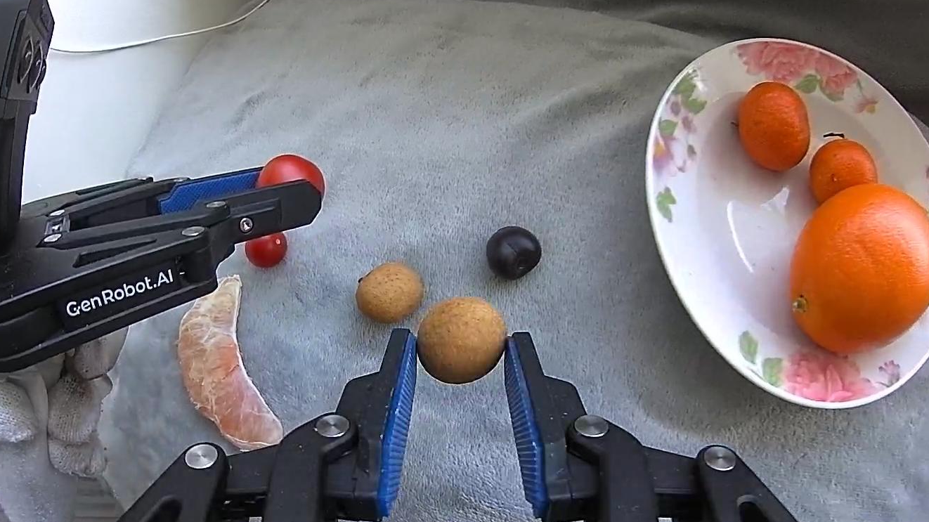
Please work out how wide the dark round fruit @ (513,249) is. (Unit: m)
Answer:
About 0.023 m across.
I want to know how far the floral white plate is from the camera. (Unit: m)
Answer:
0.166 m or so.
